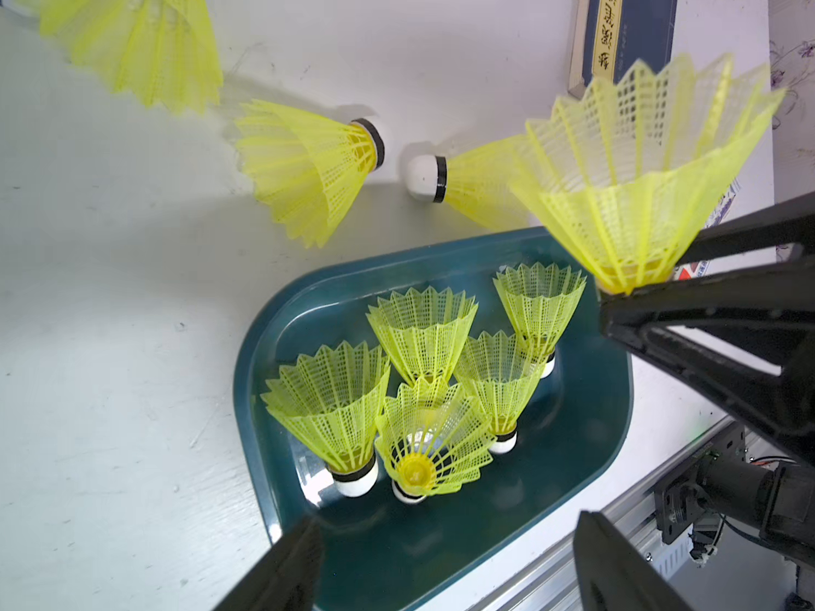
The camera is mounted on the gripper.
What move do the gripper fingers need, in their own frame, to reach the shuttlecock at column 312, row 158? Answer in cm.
Left by 6.1 centimeters, up by 7.6 centimeters, forward by 11.1 centimeters.
